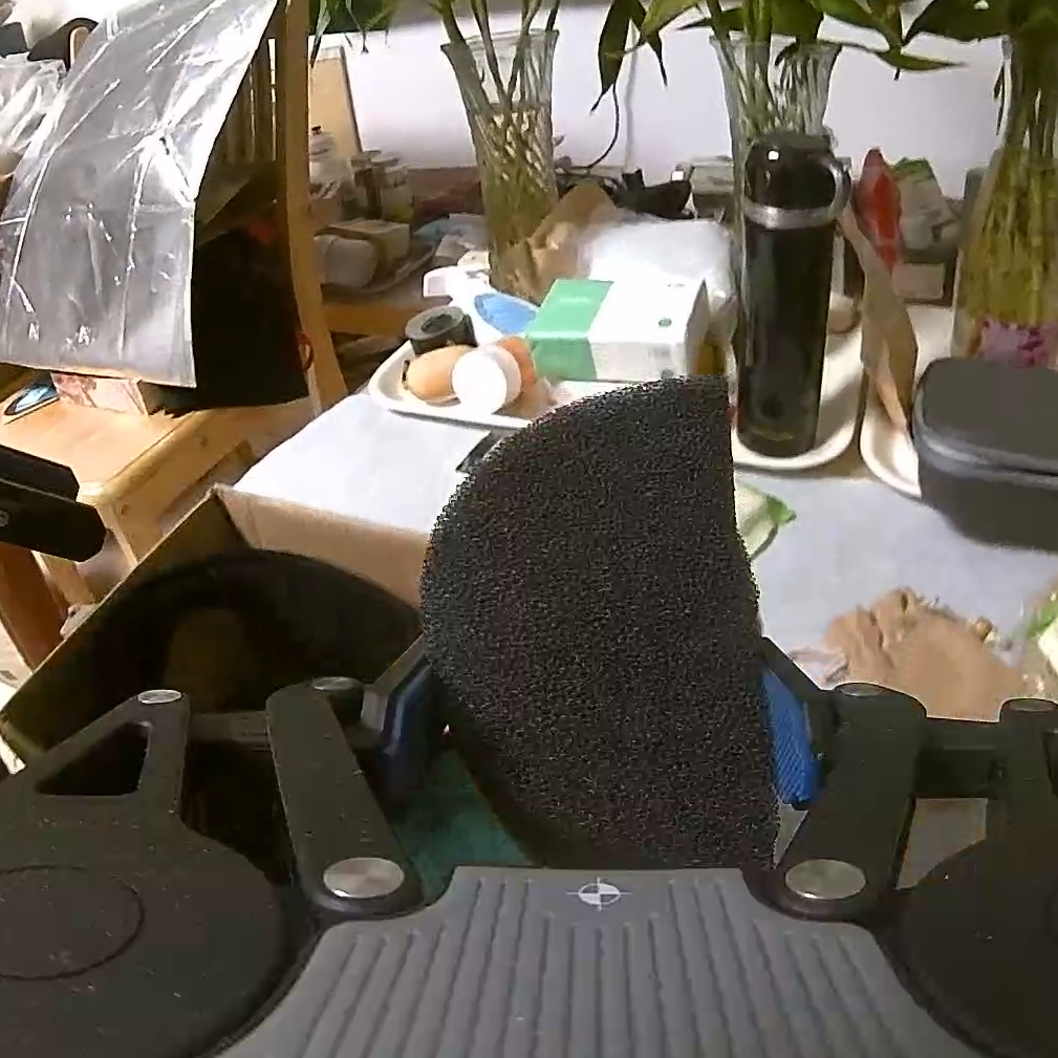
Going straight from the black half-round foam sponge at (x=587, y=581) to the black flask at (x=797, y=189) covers 0.434 m.
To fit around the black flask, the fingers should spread 0.062 m.
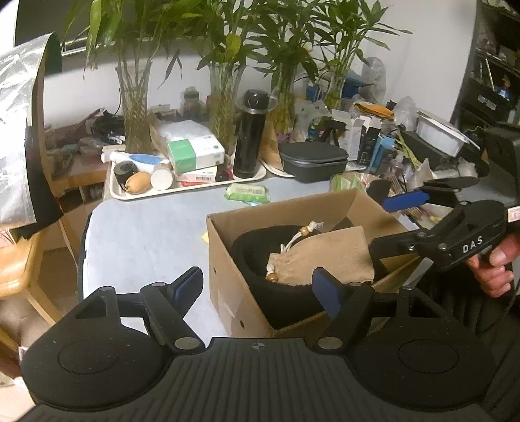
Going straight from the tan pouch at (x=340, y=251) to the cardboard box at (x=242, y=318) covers 0.145 m.
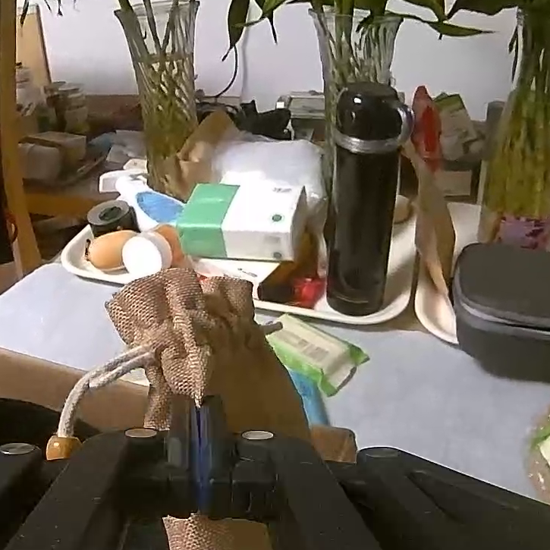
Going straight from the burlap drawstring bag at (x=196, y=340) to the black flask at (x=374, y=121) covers 0.400 m.
